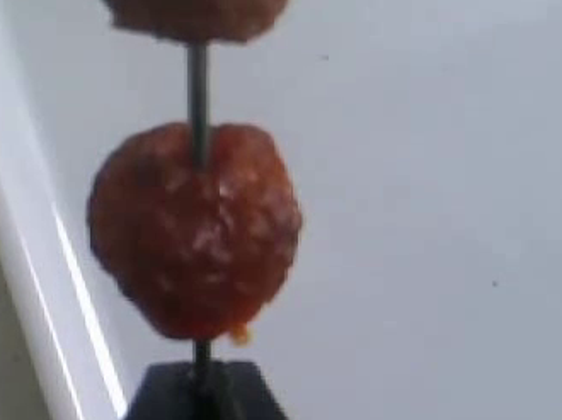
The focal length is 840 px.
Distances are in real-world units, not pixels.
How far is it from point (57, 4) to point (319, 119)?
2.88 inches

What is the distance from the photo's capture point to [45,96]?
204mm

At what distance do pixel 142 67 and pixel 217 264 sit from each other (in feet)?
0.422

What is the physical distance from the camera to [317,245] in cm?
21.3

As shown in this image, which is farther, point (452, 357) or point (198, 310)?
point (452, 357)

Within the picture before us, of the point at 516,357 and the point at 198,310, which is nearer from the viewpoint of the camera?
the point at 198,310

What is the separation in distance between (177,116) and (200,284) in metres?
0.124

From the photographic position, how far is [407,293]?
21.6cm

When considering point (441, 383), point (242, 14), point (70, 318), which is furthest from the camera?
point (441, 383)

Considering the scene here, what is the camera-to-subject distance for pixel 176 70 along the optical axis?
8.35 inches

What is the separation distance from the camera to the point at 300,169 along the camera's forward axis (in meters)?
0.215

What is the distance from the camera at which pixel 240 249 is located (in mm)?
93

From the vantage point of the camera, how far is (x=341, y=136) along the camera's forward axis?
0.717ft

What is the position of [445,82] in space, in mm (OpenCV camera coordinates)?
(43, -34, 226)

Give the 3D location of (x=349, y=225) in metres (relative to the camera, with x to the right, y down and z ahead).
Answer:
(0.017, 0.004, 0.216)

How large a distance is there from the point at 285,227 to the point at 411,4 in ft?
0.477

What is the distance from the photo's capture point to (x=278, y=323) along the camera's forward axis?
20.8 cm

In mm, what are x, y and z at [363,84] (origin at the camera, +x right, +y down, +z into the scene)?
(21, -33, 222)

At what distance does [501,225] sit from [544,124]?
0.030 metres

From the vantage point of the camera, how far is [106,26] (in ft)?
0.689

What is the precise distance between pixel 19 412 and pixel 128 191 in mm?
121

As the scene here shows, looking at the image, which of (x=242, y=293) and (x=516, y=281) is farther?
(x=516, y=281)

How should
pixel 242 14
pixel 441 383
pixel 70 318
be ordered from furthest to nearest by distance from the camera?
pixel 441 383, pixel 70 318, pixel 242 14
